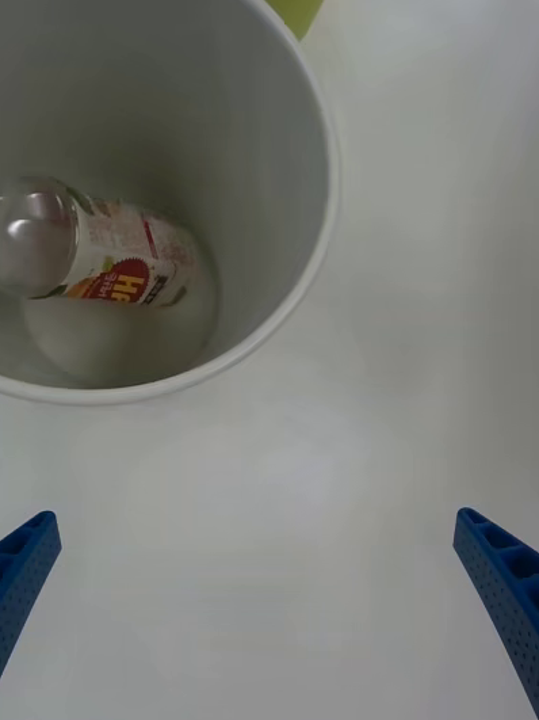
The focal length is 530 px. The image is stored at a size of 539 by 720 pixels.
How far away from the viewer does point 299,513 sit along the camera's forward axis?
0.440 m

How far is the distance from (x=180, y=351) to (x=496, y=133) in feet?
1.274

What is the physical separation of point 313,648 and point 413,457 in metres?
0.180

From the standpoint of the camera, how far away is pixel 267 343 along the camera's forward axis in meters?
0.455

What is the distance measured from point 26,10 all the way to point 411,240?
1.161 feet

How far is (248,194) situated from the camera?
0.332m

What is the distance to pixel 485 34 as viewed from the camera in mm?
558

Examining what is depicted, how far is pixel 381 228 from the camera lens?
1.628 ft

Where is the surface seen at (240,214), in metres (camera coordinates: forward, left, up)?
(0.358, 0.020, 0.097)

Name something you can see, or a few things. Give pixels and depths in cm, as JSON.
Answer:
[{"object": "plastic bottle", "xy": [88, 258], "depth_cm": 29.4}, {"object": "gray bin", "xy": [306, 143], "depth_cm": 25.2}]

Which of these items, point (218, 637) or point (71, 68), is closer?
point (71, 68)

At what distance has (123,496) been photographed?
0.411 m

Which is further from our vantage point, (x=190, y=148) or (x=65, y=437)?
(x=65, y=437)

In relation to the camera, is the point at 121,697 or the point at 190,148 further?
the point at 121,697

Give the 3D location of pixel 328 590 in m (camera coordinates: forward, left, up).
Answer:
(0.436, -0.049, -0.191)

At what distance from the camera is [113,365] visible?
1.387ft

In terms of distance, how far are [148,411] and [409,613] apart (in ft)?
0.918

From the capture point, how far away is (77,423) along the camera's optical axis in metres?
0.412
